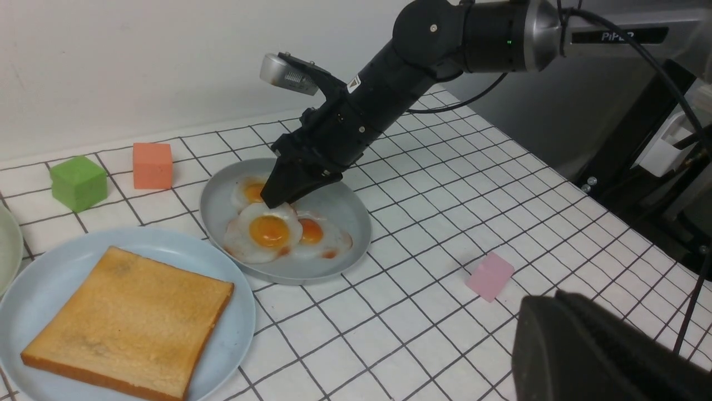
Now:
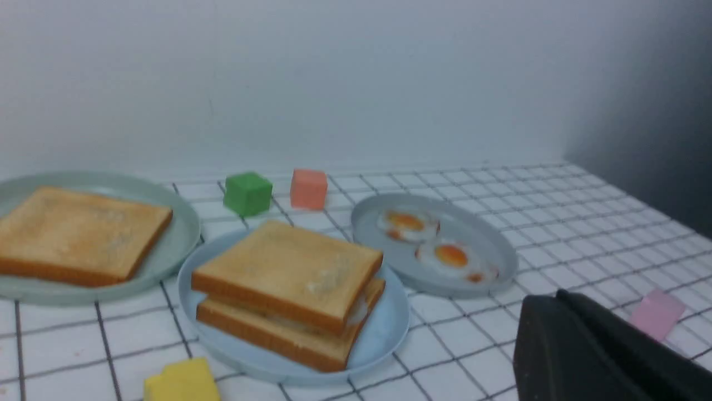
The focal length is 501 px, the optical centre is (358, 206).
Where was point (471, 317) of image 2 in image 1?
[320, 305]
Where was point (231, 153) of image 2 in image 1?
[57, 128]
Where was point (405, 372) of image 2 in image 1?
[248, 385]
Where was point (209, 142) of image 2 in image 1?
[26, 120]
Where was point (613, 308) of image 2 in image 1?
[457, 270]
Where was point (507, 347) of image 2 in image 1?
[349, 335]
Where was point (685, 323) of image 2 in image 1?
[514, 277]
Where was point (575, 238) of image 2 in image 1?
[433, 188]
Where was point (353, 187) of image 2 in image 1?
[208, 150]
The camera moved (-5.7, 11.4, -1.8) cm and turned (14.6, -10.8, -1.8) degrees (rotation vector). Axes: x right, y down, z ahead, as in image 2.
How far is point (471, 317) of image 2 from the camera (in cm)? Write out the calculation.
In image 1: (320, 305)
Lens distortion: small
Without the rotation = (320, 305) rotated by (-14.6, 10.8, 1.8) degrees = (411, 449)
Parallax in y = 449 - 317 = 132 px
Pixels from centre = 449 - 206 = 243 px
Depth = (focal length * move down - pixels from centre * move ahead) / parallax = (501 * 11.4 - 243 * (-1.8)) / 132 = (5711.4 - (-437.4)) / 132 = 6148.8 / 132 = 46.6 cm
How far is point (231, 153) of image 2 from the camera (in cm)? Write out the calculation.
In image 1: (57, 128)
Lens distortion: small
Without the rotation = (57, 128) rotated by (-14.6, 10.8, 1.8) degrees = (176, 251)
Parallax in y = 251 - 153 = 98 px
Pixels from centre = 251 - 206 = 45 px
Depth = (focal length * move down - pixels from centre * move ahead) / parallax = (501 * 11.4 - 45 * (-1.8)) / 98 = (5711.4 - (-81)) / 98 = 5792.4 / 98 = 59.1 cm
